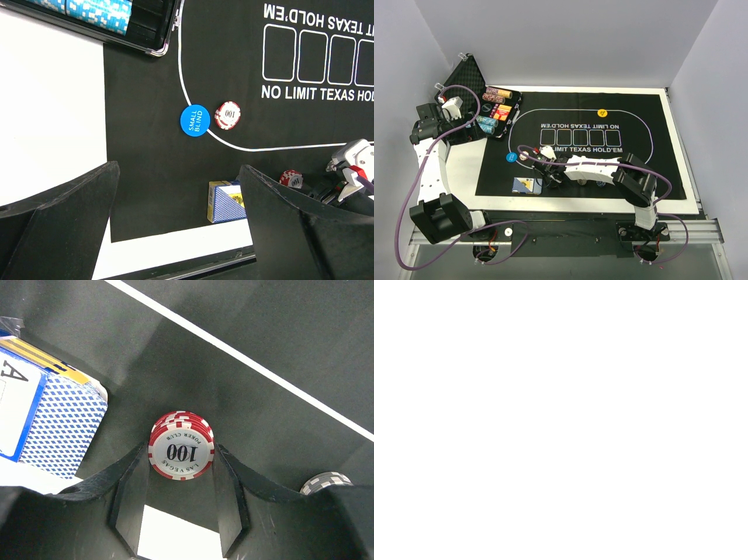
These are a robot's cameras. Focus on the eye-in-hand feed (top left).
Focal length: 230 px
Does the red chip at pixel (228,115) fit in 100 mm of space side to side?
yes
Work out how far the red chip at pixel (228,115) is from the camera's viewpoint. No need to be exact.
374 mm
